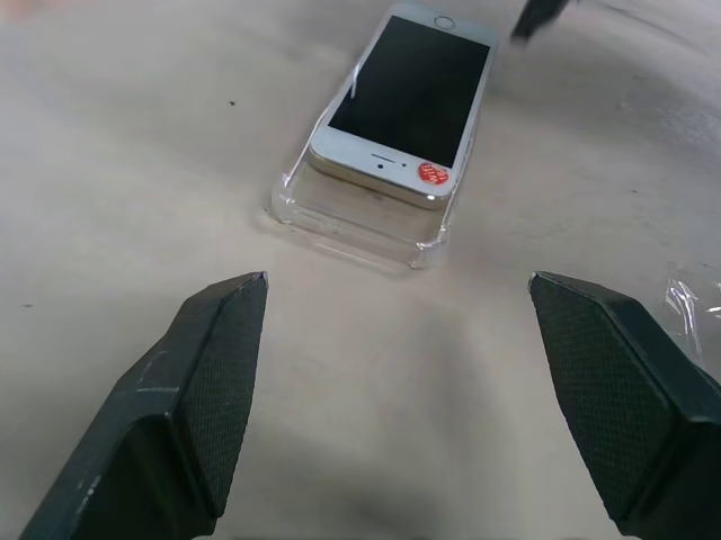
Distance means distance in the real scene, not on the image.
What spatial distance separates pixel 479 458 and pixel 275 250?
8.1 centimetres

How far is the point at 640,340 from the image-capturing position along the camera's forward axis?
6.7 cm

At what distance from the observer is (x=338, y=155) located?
0.147 meters

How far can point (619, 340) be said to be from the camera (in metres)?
0.068

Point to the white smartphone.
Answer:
(408, 95)

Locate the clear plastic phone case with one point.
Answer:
[361,219]

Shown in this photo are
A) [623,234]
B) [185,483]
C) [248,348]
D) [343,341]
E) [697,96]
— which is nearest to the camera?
[185,483]

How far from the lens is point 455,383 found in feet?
0.397

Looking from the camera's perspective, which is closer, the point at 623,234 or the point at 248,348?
the point at 248,348

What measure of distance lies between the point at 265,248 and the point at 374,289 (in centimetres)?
3.6

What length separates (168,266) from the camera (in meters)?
0.124

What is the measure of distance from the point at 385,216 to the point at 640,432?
99 mm

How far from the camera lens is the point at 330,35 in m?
0.204

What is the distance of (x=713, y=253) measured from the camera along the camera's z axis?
171mm

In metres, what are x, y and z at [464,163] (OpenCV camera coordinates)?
(0.037, -0.039, 0.159)

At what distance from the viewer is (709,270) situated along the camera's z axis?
6.51 inches

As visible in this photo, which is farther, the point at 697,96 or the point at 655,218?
the point at 697,96

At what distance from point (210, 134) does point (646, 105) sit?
217 mm

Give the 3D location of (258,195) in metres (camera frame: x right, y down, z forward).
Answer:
(-0.034, -0.025, 0.146)
